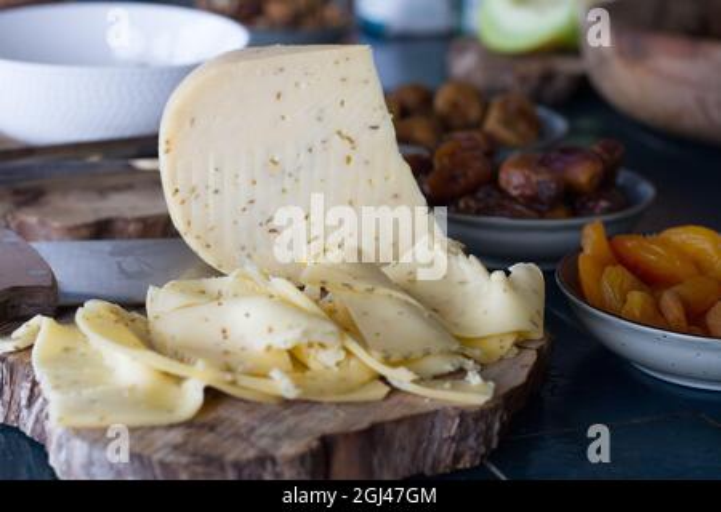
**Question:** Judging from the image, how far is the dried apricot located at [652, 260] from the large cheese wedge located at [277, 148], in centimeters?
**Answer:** My estimate is 17.7 centimeters.

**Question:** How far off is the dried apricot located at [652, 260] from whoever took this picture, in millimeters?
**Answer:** 869 millimeters from the camera.

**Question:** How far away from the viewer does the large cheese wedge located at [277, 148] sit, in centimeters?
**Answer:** Approximately 86.4 centimeters.

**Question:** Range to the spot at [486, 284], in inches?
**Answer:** 32.8 inches or so.

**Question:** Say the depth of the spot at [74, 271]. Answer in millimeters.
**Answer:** 879 millimeters, roughly.

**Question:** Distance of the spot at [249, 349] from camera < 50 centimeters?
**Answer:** No

